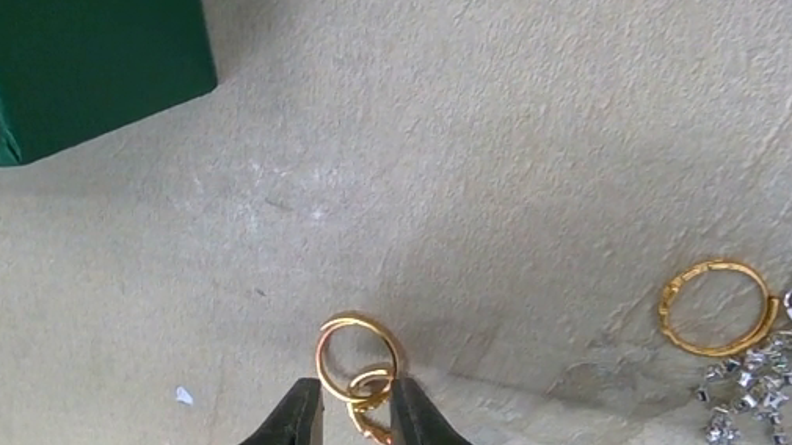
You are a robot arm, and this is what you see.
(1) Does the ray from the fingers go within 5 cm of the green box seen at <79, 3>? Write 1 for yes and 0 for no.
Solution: 0
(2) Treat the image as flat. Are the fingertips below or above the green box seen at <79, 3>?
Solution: below
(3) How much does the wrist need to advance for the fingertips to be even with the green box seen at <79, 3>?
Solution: 0.9 in
